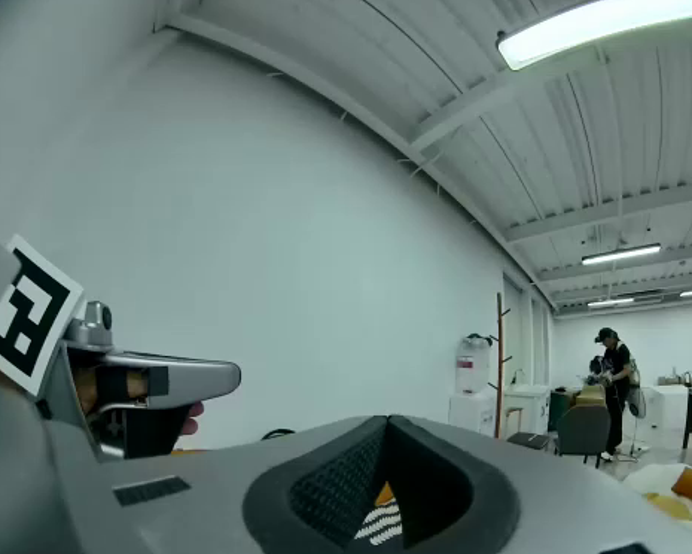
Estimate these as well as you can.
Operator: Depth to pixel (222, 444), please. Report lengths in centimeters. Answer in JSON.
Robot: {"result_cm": 78.5}
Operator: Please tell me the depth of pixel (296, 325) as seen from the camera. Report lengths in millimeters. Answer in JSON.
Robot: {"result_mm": 1127}
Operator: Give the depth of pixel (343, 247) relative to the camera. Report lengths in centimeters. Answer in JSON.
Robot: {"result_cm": 140.5}
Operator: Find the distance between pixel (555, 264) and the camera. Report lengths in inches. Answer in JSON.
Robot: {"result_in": 125.6}
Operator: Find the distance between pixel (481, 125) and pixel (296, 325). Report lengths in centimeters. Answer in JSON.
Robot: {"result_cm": 210.4}
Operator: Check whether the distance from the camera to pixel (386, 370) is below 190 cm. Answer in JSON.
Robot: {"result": true}
